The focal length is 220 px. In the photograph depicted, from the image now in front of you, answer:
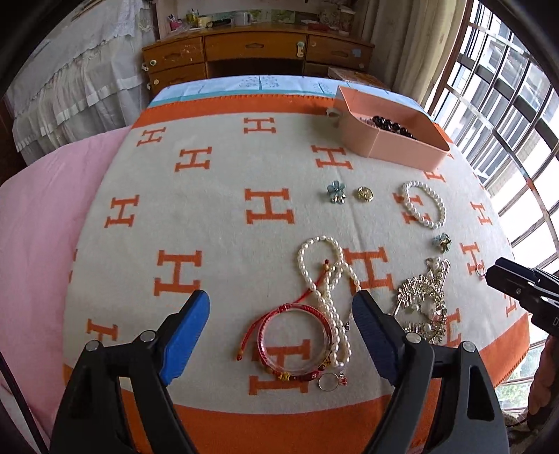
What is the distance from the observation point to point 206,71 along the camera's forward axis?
2.695 ft

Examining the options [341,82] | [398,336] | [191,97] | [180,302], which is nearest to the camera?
[398,336]

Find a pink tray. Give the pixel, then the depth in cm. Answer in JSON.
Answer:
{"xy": [402, 150], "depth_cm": 24.1}

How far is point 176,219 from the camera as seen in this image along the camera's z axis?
0.201m

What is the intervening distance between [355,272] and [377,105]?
303 millimetres

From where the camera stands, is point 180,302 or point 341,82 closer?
point 180,302

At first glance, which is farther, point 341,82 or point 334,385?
point 341,82

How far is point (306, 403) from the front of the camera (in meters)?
0.129

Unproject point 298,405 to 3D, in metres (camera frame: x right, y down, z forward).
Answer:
(0.016, 0.130, 0.128)

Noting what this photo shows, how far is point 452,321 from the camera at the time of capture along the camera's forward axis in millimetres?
158

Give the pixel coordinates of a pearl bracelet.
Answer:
(425, 204)

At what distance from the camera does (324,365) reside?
5.57 inches

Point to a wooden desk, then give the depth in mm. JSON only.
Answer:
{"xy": [255, 52], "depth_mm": 756}

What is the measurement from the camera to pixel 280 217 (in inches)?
8.16

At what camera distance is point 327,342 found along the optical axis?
0.153 m

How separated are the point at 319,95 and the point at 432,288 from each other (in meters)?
0.384

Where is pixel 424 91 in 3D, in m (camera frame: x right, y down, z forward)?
(0.528, -0.525, 0.502)

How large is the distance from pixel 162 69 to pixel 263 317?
4.143ft

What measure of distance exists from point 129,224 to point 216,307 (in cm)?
13.9

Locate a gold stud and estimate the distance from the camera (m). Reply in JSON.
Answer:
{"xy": [365, 194], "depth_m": 0.222}

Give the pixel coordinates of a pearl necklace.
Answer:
[328, 279]

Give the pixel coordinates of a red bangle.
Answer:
(295, 342)

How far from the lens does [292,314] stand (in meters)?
0.165
